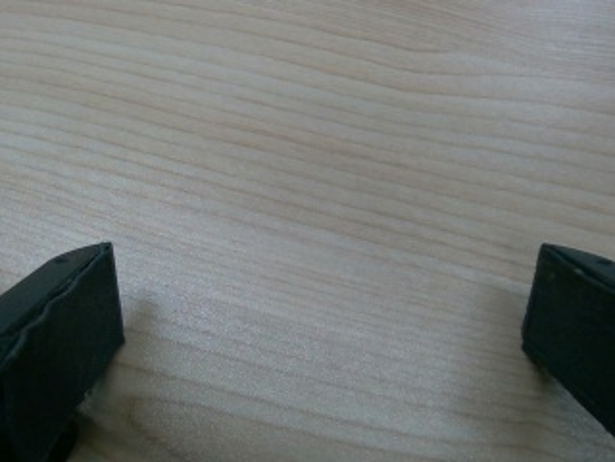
**Question:** Give the range difference of point (200, 81) relative to point (425, 318). Measure in inches.
**Answer:** 1.2

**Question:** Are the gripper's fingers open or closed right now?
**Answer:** Open

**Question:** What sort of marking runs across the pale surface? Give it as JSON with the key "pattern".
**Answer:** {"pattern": "wavy grain lines"}

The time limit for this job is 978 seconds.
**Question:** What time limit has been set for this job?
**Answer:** 978 seconds

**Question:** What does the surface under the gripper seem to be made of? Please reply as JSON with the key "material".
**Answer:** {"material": "wood or wood-look laminate"}

**Question:** Find which of point (587, 95) and point (135, 241) lies farther from the camera.
**Answer:** point (587, 95)

**Question:** What's farther from the viewpoint: point (177, 52) or point (172, 220)?
**Answer:** point (177, 52)

**Question:** Looking at this photo, what's the depth of the spot seen at (358, 145)? Measure in inches.
**Answer:** 4.7

